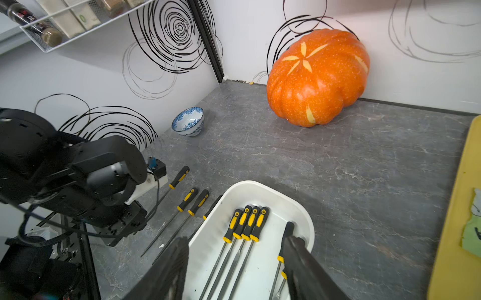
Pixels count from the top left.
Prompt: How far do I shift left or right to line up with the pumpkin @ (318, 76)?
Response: Best guess: 16.8 centimetres right.

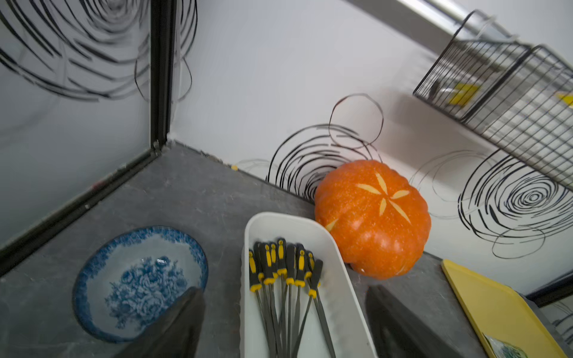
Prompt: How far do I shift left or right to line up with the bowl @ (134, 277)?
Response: Best guess: 18.2 centimetres left.

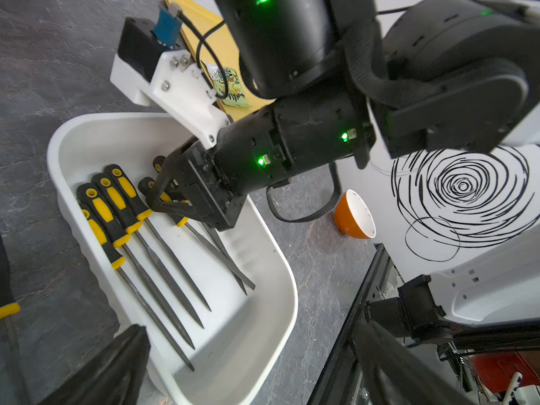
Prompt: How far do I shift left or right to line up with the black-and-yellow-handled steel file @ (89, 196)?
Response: Best guess: 14.5 centimetres left.

